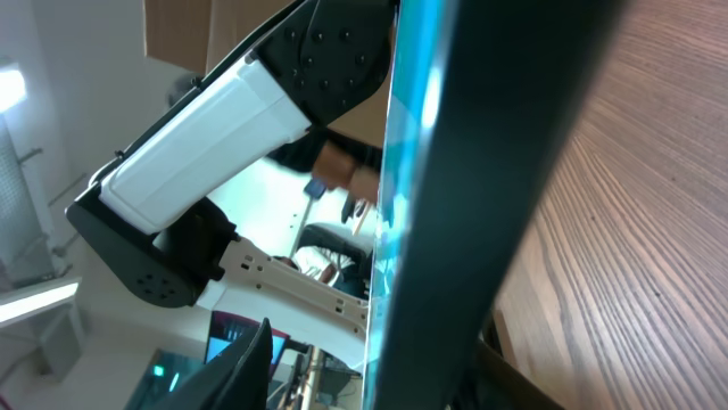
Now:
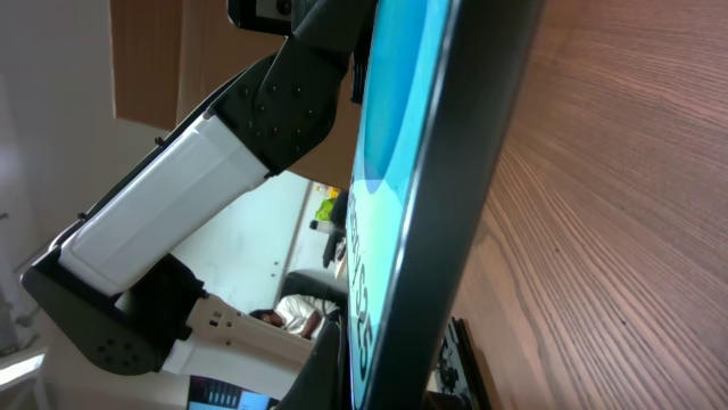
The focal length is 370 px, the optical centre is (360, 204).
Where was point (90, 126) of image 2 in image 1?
[119, 66]
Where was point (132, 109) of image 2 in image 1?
[163, 48]
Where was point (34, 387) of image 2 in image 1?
[70, 312]
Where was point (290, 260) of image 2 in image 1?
[309, 213]
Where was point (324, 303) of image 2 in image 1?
[340, 257]
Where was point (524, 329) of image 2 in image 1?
[548, 294]
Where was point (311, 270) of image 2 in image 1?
[328, 224]
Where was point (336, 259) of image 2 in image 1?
[354, 215]
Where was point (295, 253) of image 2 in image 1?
[314, 207]
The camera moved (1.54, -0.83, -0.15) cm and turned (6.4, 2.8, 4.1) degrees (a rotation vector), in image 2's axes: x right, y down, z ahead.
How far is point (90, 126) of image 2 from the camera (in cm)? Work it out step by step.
Match in image 1: (119, 66)
Lens distortion: small
With the camera's turn undone = (119, 66) rotated by (-6.4, -2.8, -4.1) degrees = (93, 126)
Shift in x = 93 - 90 = 3 px, too small to triangulate
Depth by eye ~ 227.7 cm
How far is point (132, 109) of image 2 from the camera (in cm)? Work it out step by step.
Match in image 1: (163, 48)
Lens distortion: small
With the camera's turn undone = (163, 48) rotated by (-6.4, -2.8, -4.1) degrees = (138, 106)
Shift in x = 138 - 132 = 6 px, too small to triangulate
Depth by eye ~ 82.4 cm
